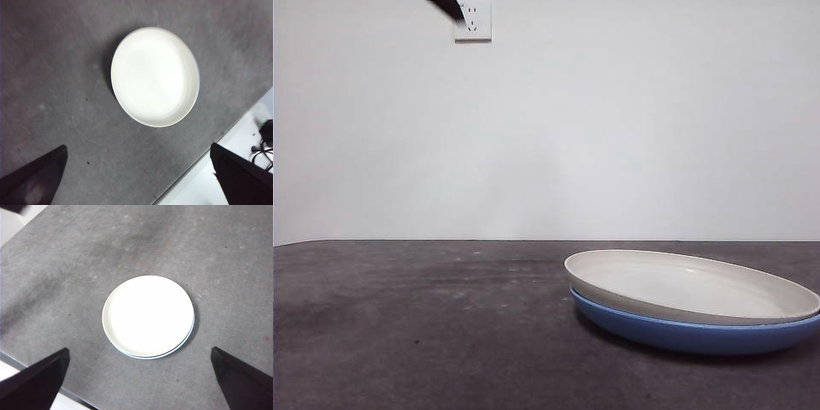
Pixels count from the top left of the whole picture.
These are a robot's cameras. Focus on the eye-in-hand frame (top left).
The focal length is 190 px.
Give me the width of the white plate at <154, 76>, please.
(a) 20.4 centimeters (b) 143.2 centimeters (c) 39.1 centimeters (d) 74.8 centimeters
(a)
How far back from the lens is the white plate at <154, 76>?
(a) 42.6 centimeters (b) 19.4 centimeters (c) 8.8 centimeters (d) 4.0 centimeters
(a)
